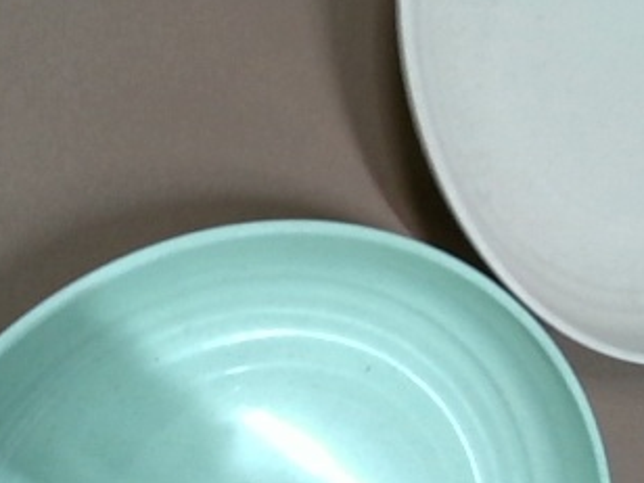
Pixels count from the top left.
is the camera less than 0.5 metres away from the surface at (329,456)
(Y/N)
Y
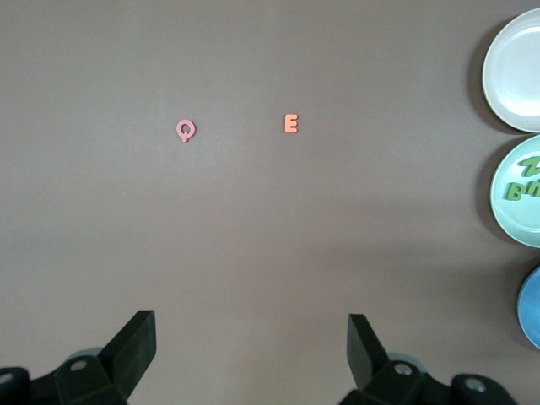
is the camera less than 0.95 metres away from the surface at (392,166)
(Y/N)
Y
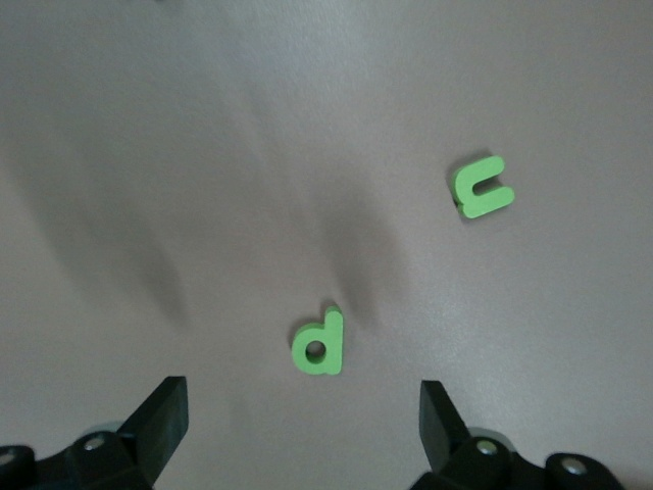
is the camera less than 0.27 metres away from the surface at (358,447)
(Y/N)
Y
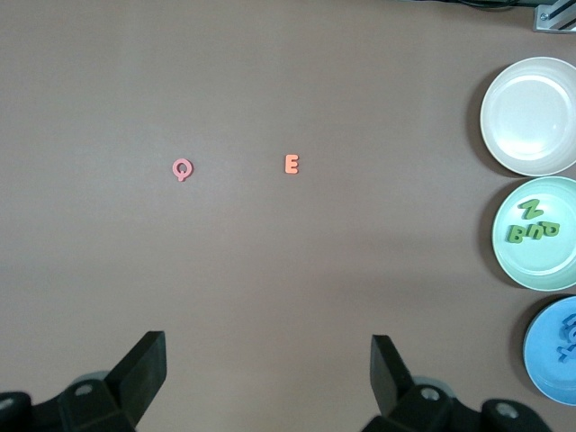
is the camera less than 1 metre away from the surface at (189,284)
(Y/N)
Y
